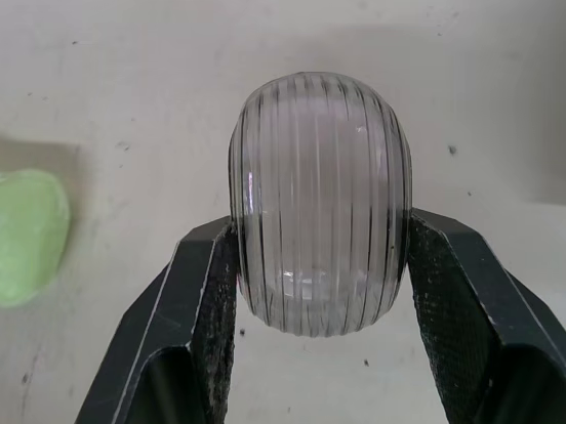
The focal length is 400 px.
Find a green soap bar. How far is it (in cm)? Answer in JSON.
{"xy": [8, 217], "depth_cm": 13.9}
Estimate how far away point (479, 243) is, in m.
0.07
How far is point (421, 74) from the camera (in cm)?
12.3
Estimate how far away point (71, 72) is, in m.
0.16
